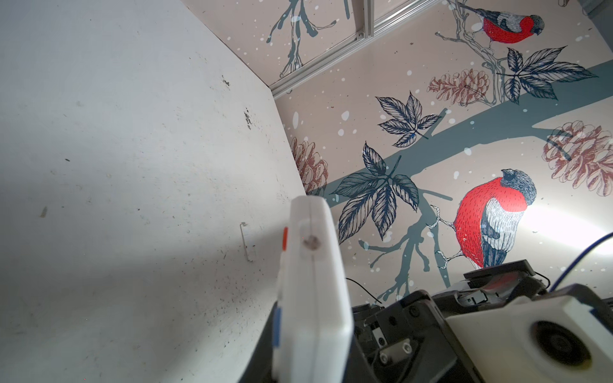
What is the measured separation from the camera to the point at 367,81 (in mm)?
794

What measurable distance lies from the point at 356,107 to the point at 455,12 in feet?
1.35

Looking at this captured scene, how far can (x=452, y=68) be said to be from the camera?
705 mm

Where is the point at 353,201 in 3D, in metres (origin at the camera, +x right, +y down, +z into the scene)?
(0.180, 0.051, 0.805)

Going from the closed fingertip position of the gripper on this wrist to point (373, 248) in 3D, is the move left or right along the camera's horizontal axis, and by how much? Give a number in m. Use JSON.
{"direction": "right", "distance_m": 0.246}

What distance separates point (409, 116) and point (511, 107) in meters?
0.28

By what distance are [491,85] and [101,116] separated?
3.056 feet

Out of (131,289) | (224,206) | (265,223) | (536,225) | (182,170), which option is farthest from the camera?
(536,225)

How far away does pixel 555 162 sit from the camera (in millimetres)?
612

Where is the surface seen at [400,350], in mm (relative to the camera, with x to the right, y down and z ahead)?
(69, 111, 157)

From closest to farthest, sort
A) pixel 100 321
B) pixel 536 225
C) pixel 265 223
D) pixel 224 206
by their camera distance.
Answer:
1. pixel 100 321
2. pixel 224 206
3. pixel 265 223
4. pixel 536 225

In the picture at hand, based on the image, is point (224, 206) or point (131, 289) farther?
point (224, 206)

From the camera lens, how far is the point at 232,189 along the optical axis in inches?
15.39

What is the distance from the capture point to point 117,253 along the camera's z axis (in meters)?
0.19

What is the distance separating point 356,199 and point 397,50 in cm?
51.6

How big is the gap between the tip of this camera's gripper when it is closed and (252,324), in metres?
0.27

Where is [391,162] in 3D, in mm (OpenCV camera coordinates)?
(303, -81, 760)

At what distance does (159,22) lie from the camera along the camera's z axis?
0.36 meters

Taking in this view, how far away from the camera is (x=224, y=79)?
51.6cm

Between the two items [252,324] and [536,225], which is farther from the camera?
[536,225]

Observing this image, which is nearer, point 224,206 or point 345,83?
point 224,206

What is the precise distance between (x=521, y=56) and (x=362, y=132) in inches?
19.53

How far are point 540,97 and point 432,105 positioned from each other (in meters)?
0.28

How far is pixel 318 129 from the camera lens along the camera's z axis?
0.85 meters

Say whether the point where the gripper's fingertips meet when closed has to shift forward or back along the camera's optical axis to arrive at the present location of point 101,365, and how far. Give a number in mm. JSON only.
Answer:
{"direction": "forward", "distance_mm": 66}

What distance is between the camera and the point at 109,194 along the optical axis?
0.670 ft

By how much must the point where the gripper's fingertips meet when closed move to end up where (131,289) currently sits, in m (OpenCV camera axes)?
(-0.156, 0.035, 0.100)
